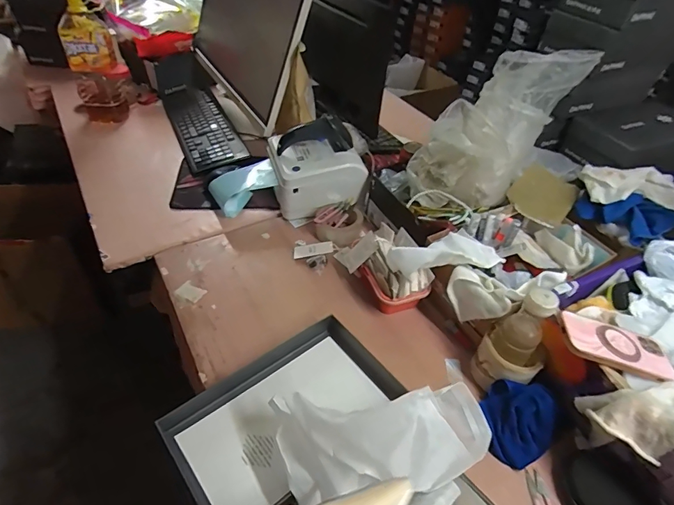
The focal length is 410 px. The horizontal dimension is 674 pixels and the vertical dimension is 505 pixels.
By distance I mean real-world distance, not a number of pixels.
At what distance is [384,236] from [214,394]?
0.400 m

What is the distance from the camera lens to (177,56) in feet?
4.069

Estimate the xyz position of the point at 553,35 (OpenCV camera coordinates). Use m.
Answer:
(0.474, -0.475, 0.893)

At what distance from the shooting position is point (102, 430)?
1.207 meters

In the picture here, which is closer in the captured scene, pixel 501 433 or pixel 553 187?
pixel 501 433

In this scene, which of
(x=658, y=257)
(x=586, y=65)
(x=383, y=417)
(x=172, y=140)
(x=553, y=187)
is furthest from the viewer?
(x=172, y=140)

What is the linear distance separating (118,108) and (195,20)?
43.7cm

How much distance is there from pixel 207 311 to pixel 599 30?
948mm

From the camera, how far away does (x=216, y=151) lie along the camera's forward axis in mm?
1044

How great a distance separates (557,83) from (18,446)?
1621 mm

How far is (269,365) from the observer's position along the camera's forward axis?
634mm

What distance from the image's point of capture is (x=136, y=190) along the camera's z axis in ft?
3.609

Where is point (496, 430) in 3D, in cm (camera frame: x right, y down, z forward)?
(22.4, 25.0, 57.3)

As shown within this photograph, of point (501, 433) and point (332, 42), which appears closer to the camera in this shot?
point (501, 433)

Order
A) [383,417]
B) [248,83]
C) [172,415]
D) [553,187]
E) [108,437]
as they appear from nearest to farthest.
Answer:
1. [383,417]
2. [172,415]
3. [553,187]
4. [108,437]
5. [248,83]

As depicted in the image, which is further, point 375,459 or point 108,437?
point 108,437

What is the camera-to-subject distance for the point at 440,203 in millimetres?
822

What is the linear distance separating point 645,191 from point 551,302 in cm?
40.4

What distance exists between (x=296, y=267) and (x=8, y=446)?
106.1cm

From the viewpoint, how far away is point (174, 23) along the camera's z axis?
4.286ft

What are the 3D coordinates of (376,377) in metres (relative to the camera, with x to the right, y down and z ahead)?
(0.067, 0.213, 0.696)

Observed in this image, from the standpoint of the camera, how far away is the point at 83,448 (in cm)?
117.7

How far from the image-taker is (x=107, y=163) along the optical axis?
110.1 centimetres
